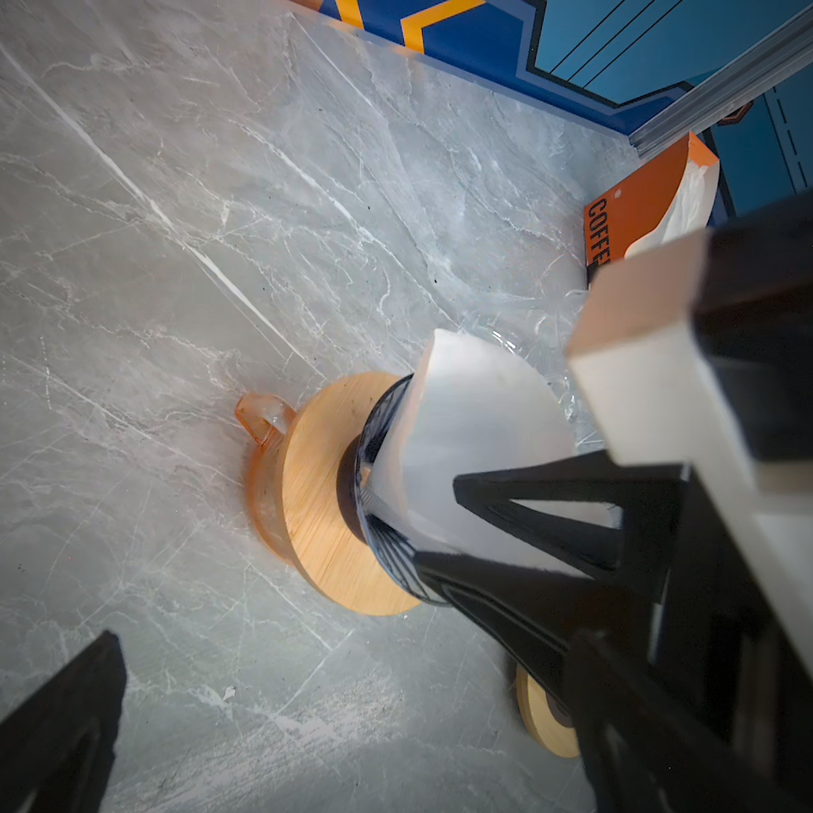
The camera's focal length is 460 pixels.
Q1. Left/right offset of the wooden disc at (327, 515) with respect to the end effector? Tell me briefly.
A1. 0.8 centimeters to the left, roughly.

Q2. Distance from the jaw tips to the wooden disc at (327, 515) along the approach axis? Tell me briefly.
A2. Close to 11.6 centimeters.

